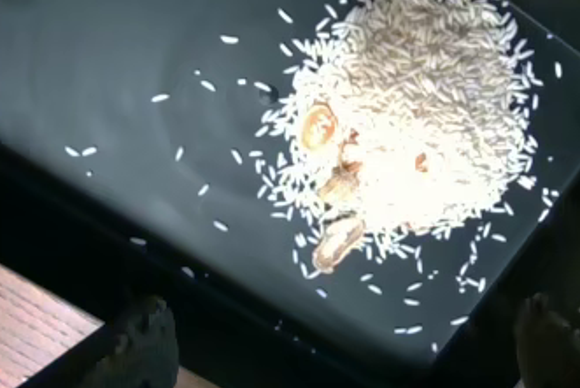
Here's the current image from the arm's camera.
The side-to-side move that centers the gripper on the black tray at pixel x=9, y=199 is 0.130 metres to the left.
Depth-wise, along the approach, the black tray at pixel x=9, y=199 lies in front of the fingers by 0.115 metres.
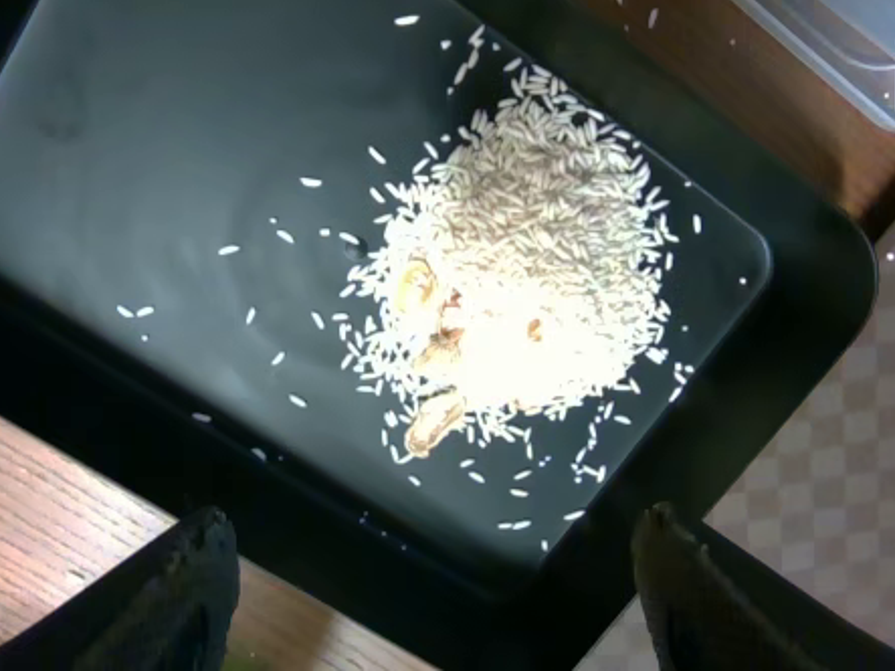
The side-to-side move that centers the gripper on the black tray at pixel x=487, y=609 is 0.022 metres to the right.
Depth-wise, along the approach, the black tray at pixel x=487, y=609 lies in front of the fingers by 0.101 metres.
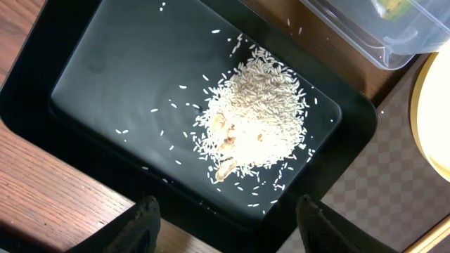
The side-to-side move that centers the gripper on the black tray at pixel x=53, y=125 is 0.164 metres to the left.
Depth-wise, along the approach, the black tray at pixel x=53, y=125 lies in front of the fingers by 0.122 metres.
